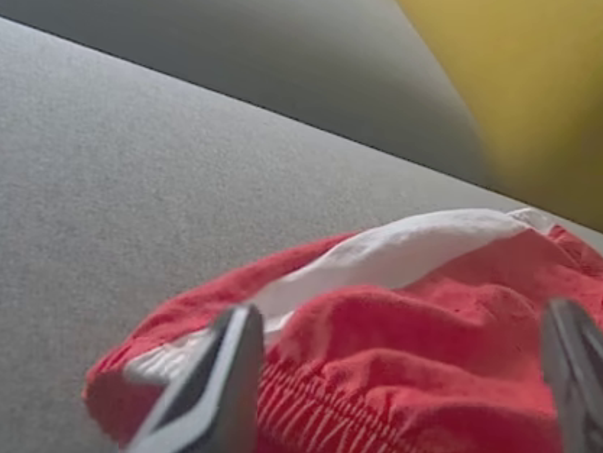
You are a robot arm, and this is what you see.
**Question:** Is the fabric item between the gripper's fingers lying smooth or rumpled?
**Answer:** It is rumpled.

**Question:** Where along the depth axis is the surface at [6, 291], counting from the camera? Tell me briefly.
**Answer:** Looks like 8.5 in.

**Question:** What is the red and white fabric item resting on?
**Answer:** The red and white fabric item is resting on a grey surface.

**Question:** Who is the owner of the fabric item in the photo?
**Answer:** The photo cannot show that.

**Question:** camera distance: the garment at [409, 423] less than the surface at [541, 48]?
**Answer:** Yes

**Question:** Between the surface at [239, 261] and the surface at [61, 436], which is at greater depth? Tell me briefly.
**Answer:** My answer is the surface at [239, 261].

